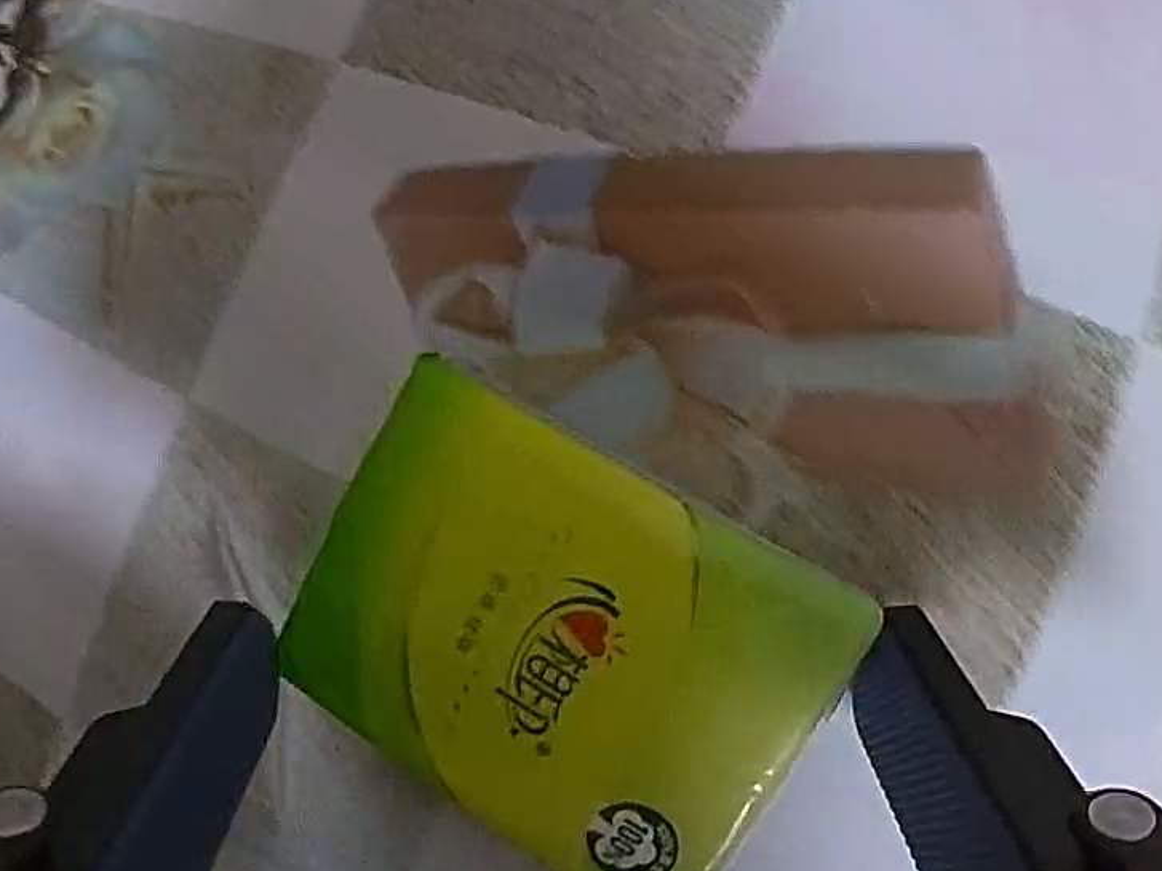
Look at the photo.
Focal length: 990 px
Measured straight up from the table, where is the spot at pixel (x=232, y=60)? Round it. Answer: It's 0 centimeters up.
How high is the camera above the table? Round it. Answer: The camera is at 14 centimeters.
